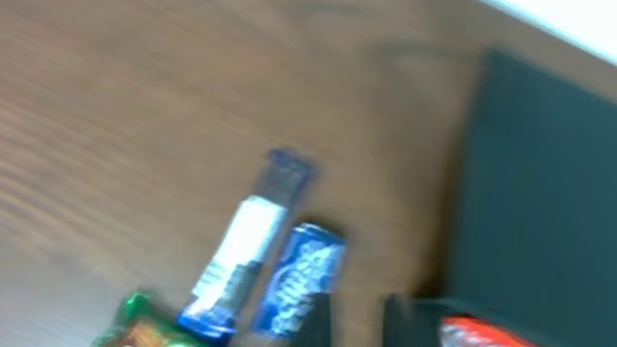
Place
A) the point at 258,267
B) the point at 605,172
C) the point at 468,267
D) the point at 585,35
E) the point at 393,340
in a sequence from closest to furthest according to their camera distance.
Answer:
1. the point at 393,340
2. the point at 468,267
3. the point at 258,267
4. the point at 605,172
5. the point at 585,35

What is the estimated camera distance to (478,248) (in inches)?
11.66

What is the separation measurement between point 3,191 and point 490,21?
0.420 m

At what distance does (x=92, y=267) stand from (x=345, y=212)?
0.182 metres

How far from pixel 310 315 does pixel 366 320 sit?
275 millimetres

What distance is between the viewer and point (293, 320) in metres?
0.317

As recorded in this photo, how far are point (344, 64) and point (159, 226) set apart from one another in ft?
0.638

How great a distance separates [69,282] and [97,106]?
0.419 ft

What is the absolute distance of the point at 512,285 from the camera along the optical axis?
286 mm

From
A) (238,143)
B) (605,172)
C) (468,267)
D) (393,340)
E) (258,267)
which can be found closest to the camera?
(393,340)

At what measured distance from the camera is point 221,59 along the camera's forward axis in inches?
14.81

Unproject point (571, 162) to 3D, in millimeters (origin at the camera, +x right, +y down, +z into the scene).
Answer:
(234, -9, 384)

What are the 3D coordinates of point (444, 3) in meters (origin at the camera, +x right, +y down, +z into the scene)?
(0.127, -0.159, 0.411)

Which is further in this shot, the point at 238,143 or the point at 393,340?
the point at 238,143

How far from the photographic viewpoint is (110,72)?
0.365m

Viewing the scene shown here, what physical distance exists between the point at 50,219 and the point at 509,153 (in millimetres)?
351

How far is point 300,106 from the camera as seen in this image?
1.227 feet

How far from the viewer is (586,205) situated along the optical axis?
0.356 metres

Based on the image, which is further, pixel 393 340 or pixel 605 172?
pixel 605 172

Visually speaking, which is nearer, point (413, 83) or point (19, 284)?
point (19, 284)

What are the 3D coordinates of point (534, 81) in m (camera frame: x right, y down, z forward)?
(0.210, -0.086, 0.402)

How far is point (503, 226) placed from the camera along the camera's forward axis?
0.315 metres

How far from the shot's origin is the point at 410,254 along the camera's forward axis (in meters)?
0.355
